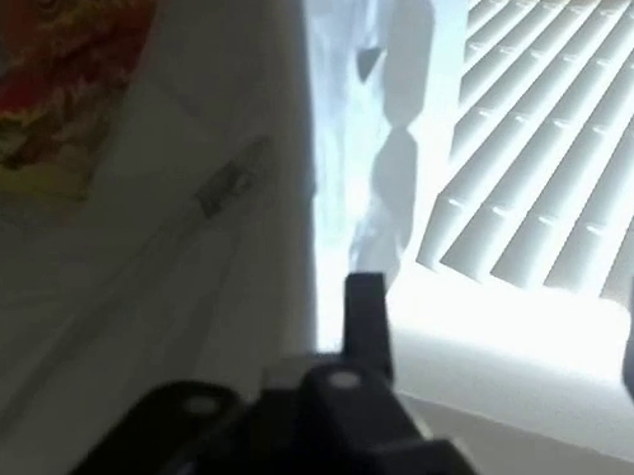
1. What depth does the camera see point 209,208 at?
0.393 metres
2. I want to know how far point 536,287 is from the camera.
0.734 metres
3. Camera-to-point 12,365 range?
0.336 metres
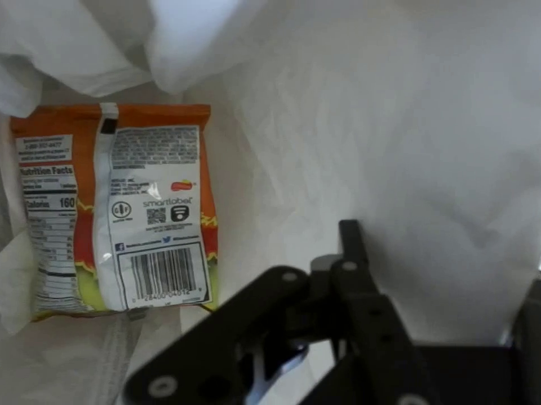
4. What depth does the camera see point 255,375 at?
0.102 metres
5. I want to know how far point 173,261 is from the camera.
0.242 metres
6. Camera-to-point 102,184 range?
0.234 metres
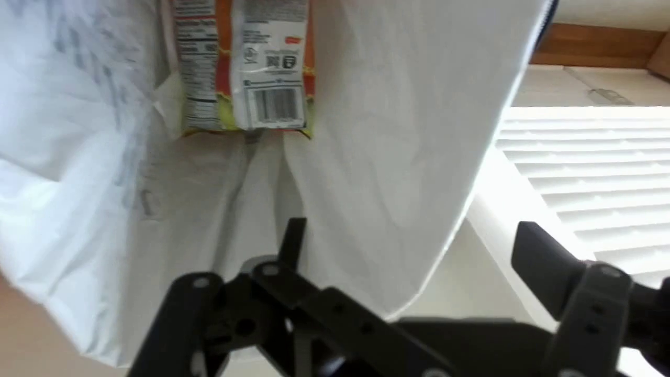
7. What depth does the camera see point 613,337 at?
0.082 metres
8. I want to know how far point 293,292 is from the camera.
0.102 metres
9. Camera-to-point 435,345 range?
0.088 metres
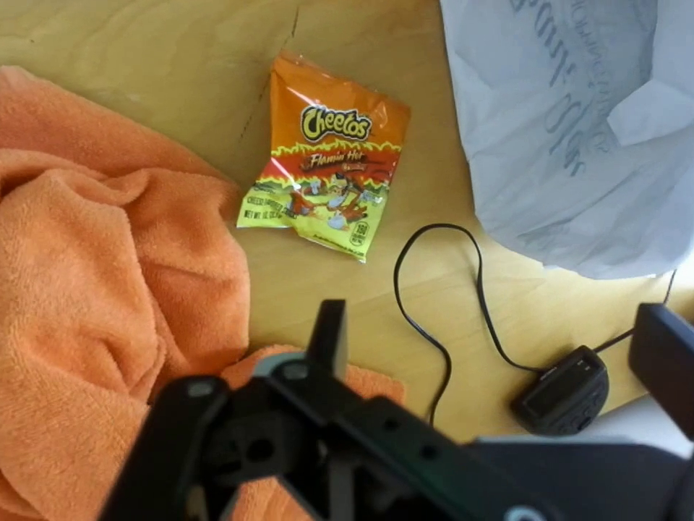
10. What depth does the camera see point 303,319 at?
0.434 metres
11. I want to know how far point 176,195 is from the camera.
0.350 metres
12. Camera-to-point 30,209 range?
0.294 metres
